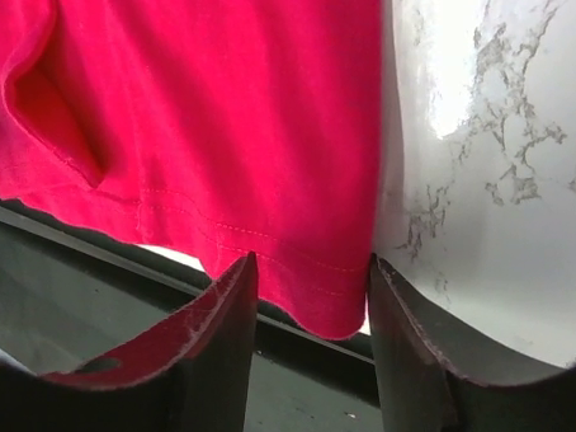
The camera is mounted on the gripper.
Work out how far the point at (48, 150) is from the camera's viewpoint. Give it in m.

Close to 0.207m.

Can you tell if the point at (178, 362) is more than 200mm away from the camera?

No.

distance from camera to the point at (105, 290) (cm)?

26.4cm.

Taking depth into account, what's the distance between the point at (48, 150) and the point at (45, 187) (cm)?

5.1cm or so.

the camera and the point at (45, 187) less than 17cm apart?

No.

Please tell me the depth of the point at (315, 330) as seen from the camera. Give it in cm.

I'd say 16.0cm.

